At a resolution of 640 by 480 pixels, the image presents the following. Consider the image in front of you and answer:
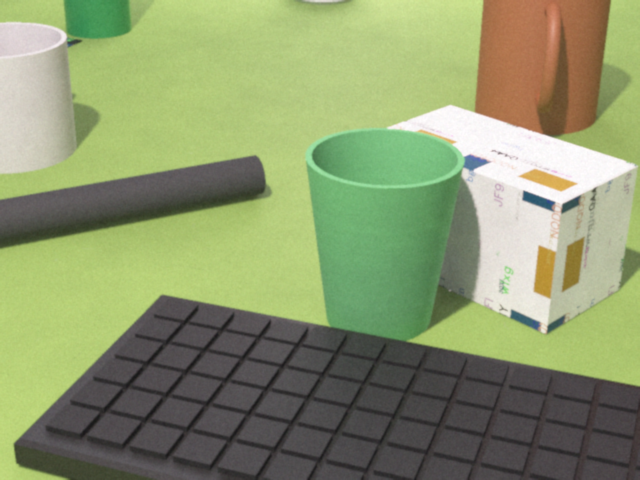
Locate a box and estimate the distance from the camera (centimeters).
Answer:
(531, 219), 53.0 centimeters

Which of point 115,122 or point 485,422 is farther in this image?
point 115,122

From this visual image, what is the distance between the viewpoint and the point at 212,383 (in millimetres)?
475

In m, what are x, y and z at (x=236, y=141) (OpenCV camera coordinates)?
(-0.059, -0.069, 0.775)

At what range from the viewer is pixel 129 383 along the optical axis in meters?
0.477

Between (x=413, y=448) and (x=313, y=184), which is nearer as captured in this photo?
(x=413, y=448)

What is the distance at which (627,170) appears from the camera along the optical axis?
55.0 cm

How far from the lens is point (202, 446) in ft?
1.428

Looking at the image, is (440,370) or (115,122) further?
(115,122)

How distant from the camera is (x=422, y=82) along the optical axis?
897 mm

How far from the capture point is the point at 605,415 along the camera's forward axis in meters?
0.457

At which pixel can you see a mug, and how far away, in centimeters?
(532, 60), 77.1 centimeters

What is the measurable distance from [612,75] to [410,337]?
1.531ft

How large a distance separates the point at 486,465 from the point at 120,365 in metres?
0.167

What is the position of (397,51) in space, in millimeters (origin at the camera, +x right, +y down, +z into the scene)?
(68, -166, 974)

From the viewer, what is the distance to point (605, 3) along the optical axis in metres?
0.768

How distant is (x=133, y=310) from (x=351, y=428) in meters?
0.164

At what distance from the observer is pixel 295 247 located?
62.9 cm

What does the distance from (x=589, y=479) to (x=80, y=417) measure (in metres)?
0.204
